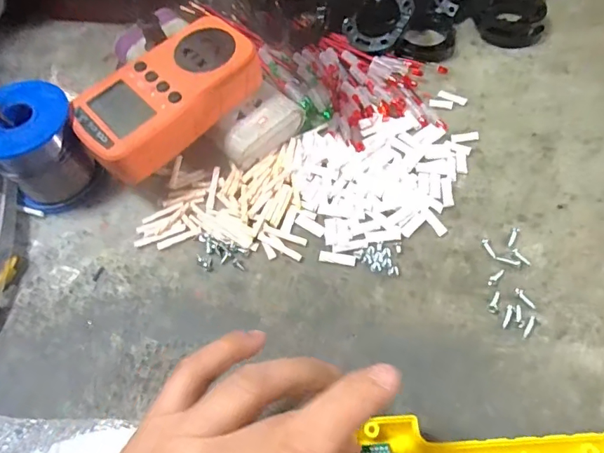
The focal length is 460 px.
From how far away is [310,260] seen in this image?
296 millimetres

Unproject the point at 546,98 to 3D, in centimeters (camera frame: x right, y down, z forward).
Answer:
(19.0, -10.0, 36.0)

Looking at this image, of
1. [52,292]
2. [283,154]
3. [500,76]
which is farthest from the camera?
[500,76]

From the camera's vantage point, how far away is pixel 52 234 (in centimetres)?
31.7

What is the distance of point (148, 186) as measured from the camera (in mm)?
328

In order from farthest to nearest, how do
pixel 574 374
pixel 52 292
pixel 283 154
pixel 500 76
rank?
pixel 500 76, pixel 283 154, pixel 52 292, pixel 574 374

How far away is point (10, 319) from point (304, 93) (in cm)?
25.4

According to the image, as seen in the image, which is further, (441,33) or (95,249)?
(441,33)

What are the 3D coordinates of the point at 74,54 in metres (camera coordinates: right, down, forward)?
(-0.210, -0.159, 0.417)

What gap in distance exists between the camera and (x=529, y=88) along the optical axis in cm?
36.7

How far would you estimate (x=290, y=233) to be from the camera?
1.003 ft

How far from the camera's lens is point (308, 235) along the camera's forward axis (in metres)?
0.305

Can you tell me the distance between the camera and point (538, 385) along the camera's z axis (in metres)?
0.252

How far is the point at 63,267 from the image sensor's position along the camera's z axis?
0.304 m

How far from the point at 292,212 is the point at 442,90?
163mm

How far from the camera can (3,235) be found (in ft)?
0.979

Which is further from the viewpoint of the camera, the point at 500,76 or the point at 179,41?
the point at 500,76

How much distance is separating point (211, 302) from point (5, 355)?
0.125m

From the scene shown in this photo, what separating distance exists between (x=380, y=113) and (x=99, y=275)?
231 millimetres

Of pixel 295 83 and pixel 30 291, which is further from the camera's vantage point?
pixel 295 83

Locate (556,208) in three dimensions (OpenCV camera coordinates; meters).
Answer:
(0.169, -0.012, 0.308)

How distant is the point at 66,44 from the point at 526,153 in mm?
410

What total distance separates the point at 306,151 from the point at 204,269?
115 mm
